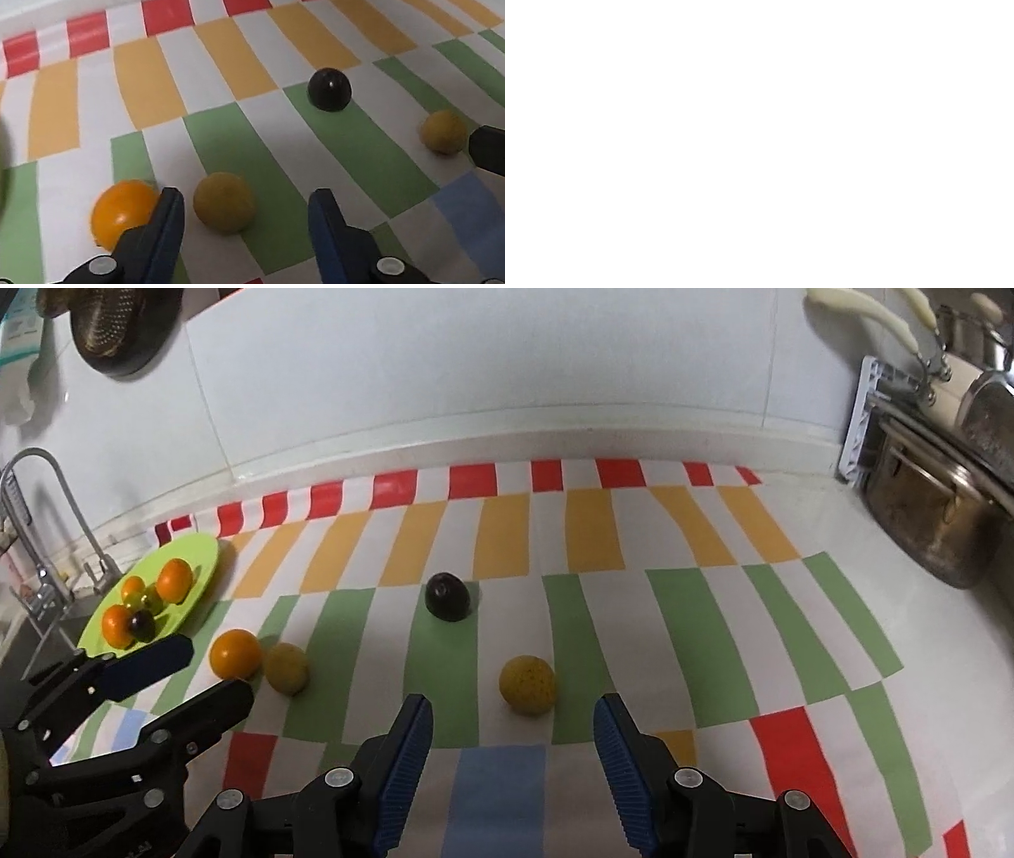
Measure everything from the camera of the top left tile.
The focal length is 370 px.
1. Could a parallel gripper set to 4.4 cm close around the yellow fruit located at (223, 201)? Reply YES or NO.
YES
